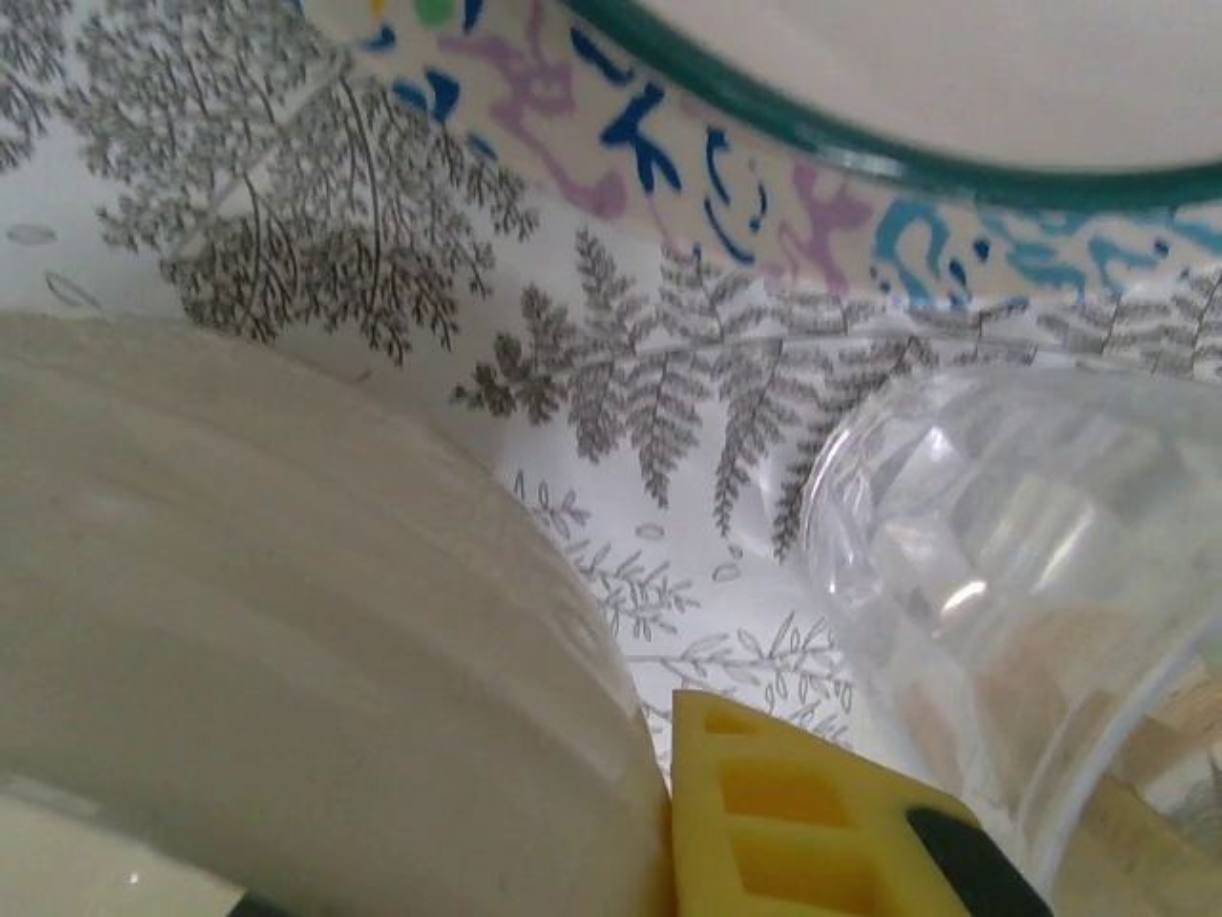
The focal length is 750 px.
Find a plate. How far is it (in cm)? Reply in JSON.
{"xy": [524, 81], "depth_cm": 10.6}
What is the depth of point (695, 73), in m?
0.107
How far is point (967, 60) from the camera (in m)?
0.113
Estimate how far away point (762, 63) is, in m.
0.110
